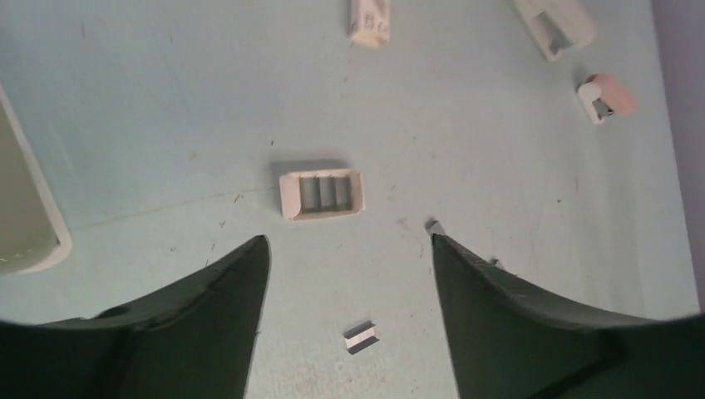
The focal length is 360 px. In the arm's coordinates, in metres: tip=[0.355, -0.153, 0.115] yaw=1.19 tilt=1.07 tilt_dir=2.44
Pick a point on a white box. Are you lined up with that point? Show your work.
White box: pixel (322, 194)
Where the gripper would land if lowered vertically: (270, 241)
Error right in the image ~ 0.038 m
Error up in the image ~ 0.035 m
Image right, in the arm's axes = (cos(yaw), sin(yaw)) = (cos(1.19), sin(1.19)) = (0.372, 0.928)
Image up, in the arm's axes = (-sin(yaw), cos(yaw)) = (-0.928, 0.372)
Move = error right * image right + error up * image up = 0.038 * (0.372, 0.928) + 0.035 * (-0.928, 0.372) = (-0.018, 0.048) m
Goal = tip + move = (0.355, -0.153) + (-0.018, 0.048) = (0.337, -0.105) m
Distance to move = sqrt((-0.018)**2 + 0.048**2) = 0.051 m
Lined up (within 0.02 m)? 0.051 >= 0.02, so no
